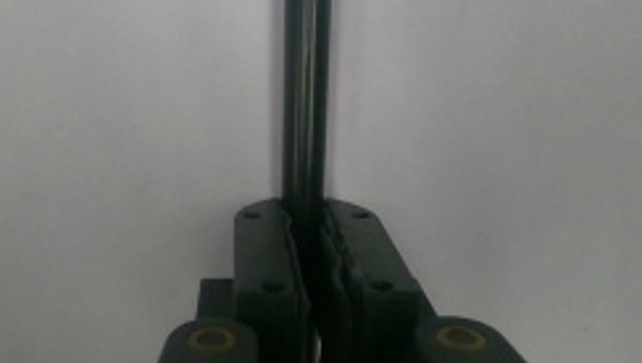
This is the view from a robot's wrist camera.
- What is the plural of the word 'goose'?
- The plural of 'goose' is 'geese'.
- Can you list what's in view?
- I can see my two dark gripper jaws with round ringed fittings, a glossy dark rod between them, and a plain background.
- How far away from the viewer does pixel <372, 190> sit?
- 10.8 centimeters.
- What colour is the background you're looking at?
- Pale grey
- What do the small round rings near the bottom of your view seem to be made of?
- Brass-like metal
